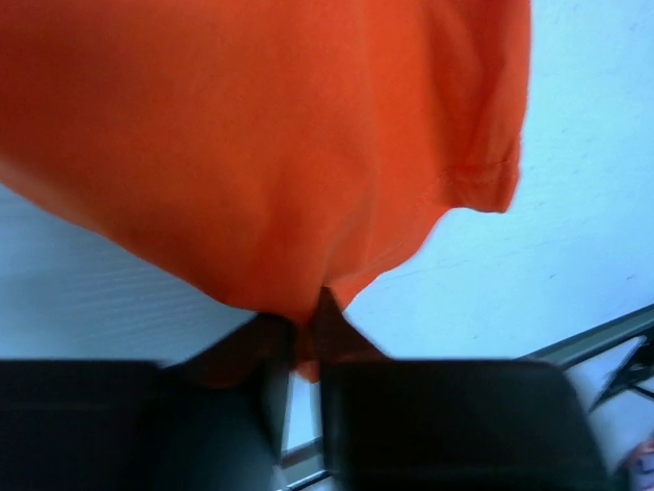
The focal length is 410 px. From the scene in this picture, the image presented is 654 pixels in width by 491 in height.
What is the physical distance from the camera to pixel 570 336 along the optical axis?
0.992 ft

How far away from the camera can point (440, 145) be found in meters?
0.15

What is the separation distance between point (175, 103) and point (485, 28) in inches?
3.90

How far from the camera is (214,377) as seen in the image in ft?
0.22

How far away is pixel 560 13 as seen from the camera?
5.83 inches

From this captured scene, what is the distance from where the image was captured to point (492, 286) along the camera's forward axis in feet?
0.71

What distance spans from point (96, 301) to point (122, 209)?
1.23 inches

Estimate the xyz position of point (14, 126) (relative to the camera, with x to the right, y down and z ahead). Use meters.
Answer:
(-0.068, -0.026, 0.086)

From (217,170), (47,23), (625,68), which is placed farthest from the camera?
(625,68)

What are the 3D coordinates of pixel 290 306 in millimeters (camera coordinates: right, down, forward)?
(-11, 19, 124)

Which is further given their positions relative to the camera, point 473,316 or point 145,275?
point 473,316

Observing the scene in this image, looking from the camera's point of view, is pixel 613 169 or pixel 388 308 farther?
pixel 613 169

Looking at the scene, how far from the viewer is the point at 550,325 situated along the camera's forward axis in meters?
0.28

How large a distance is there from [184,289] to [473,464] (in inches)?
4.46

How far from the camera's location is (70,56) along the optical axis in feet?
0.28

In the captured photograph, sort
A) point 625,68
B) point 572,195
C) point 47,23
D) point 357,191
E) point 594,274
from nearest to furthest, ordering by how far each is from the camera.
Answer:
point 47,23, point 357,191, point 625,68, point 572,195, point 594,274

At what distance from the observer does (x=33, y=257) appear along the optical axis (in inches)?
4.03

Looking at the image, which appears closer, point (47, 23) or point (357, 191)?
point (47, 23)

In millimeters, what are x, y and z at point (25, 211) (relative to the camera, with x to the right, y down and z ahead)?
(-73, -8, 97)

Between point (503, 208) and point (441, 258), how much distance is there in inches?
1.32

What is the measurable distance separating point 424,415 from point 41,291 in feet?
0.37

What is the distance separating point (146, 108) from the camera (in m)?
0.10

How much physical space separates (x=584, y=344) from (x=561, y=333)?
0.05 m
